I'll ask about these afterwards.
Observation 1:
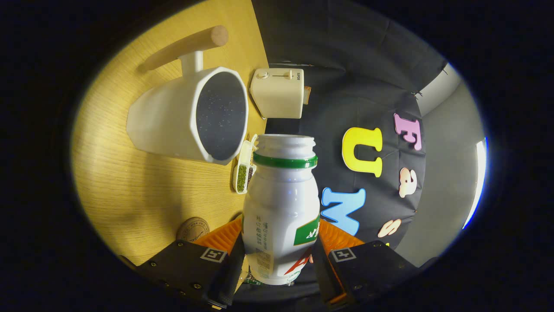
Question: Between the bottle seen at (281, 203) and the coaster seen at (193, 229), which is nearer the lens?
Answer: the bottle

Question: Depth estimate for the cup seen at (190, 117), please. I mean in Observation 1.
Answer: 6 cm

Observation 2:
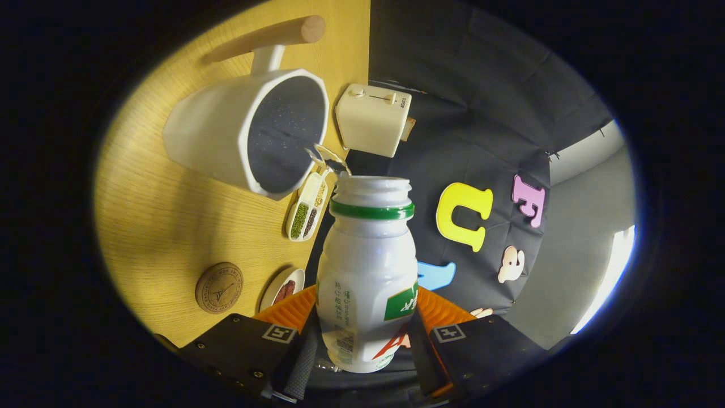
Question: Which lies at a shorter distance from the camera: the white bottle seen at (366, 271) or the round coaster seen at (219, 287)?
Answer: the white bottle

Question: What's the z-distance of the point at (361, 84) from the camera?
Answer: 38 cm

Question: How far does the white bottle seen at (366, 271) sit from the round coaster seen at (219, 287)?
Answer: 21 cm

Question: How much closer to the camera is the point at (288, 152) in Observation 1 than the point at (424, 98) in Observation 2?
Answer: 74 cm

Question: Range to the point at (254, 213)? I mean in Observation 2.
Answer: 24 cm

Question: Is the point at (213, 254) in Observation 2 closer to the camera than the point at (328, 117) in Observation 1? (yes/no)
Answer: yes

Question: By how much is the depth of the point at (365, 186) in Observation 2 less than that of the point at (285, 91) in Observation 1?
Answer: 30 cm

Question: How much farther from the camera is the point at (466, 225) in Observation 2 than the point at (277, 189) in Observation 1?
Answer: 67 cm

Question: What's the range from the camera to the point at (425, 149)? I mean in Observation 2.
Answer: 78 cm

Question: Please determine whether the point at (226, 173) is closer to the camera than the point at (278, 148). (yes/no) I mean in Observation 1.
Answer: no

